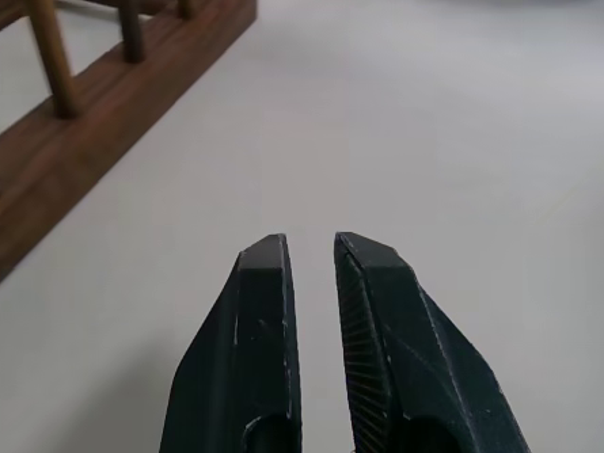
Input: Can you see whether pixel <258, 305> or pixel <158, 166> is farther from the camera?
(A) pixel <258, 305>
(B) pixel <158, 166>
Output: (B)
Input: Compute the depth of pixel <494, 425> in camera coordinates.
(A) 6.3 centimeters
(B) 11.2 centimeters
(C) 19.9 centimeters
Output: (A)
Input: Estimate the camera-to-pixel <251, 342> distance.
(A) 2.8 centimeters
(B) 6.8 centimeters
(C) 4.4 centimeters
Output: (B)
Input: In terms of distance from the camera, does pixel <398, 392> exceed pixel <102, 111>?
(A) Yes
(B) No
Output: (B)
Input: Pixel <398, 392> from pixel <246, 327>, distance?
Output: 2.0 centimeters
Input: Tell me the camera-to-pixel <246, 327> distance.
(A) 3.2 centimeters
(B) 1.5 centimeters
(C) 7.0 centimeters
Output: (C)
